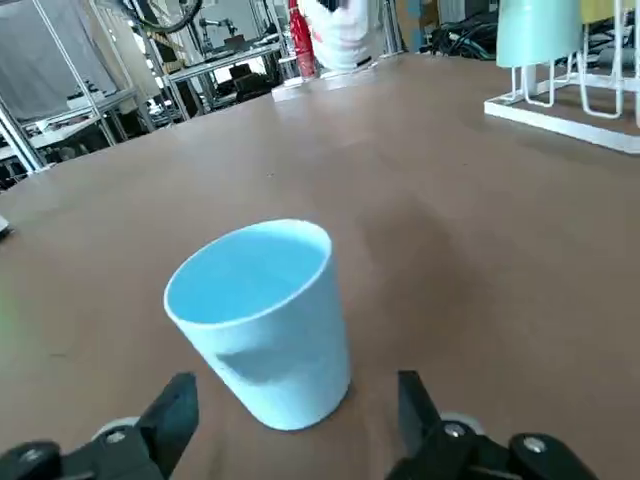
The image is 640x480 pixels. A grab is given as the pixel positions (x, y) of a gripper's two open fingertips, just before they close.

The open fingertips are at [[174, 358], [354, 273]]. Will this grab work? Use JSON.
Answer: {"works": true}

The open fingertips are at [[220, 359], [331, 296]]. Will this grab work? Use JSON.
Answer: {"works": false, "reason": "too_narrow"}

